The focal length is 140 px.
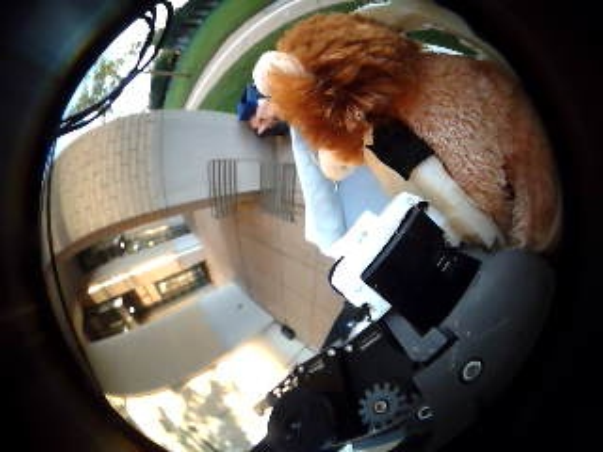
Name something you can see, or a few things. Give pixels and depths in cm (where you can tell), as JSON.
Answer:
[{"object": "pale brick wall", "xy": [123, 179]}, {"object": "plush lion", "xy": [377, 76]}, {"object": "metal rack", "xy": [225, 183], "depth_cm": 116.6}]

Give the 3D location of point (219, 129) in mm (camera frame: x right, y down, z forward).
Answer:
(-725, -834, 1022)

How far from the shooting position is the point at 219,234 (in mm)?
3535

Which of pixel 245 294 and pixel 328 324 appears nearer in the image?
pixel 328 324

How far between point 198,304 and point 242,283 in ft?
4.65

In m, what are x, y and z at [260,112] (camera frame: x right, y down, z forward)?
(-0.330, -0.915, 0.975)

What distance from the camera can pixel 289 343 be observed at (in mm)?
2375

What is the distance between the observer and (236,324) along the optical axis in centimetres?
264.6

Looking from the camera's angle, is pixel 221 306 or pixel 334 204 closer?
pixel 334 204

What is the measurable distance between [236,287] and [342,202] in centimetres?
435.7

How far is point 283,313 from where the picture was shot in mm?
2493

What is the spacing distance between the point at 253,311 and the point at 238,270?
3.599 feet

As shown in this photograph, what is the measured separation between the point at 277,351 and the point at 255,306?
4.276ft

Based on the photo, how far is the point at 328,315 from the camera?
1731 millimetres

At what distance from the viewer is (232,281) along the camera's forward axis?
394.1cm

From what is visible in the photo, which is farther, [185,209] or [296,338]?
[296,338]

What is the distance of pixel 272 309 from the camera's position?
276.8 centimetres

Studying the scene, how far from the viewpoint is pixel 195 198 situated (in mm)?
1008
